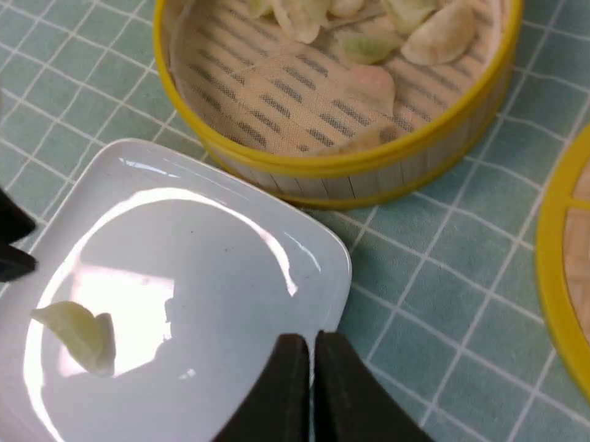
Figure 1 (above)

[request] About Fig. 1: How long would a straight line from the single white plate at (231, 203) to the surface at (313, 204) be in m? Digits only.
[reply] 0.064
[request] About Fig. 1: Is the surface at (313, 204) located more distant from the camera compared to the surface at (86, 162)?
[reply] no
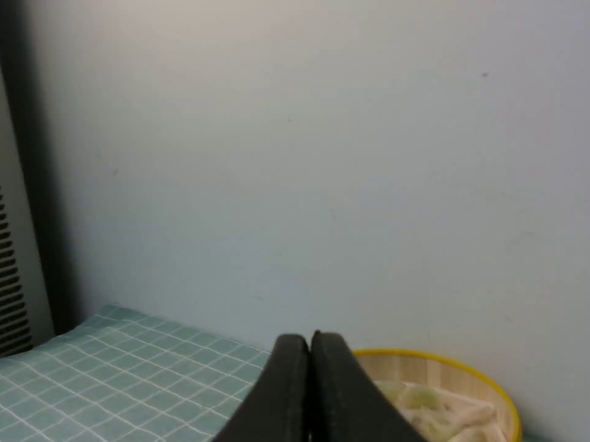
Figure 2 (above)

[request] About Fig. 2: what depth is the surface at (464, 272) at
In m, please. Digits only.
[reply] 0.647
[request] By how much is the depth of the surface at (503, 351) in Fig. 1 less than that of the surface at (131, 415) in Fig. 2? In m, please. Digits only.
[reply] 0.376
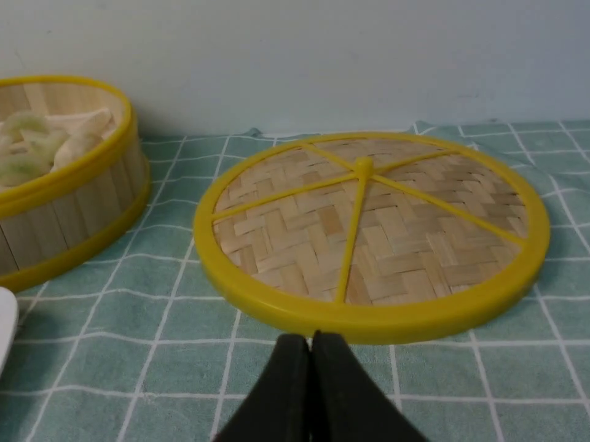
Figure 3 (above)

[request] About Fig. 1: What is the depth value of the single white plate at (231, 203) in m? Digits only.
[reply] 0.419
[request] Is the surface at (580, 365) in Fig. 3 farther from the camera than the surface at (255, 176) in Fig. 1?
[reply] no
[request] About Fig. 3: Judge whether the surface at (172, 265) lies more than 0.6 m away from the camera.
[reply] no
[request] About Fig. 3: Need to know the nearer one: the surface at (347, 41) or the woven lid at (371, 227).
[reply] woven lid at (371, 227)
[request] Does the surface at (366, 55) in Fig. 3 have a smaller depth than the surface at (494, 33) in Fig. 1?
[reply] no
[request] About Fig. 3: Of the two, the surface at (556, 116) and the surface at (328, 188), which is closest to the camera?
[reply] surface at (328, 188)
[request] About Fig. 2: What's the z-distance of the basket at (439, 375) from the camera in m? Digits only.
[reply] 0.679
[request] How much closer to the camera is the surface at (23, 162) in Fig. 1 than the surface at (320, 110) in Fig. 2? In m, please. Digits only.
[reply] 0.232
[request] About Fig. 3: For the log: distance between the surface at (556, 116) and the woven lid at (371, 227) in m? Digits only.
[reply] 0.298
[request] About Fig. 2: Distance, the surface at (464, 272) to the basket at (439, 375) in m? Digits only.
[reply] 0.134
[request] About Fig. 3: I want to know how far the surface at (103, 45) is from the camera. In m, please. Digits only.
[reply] 0.539
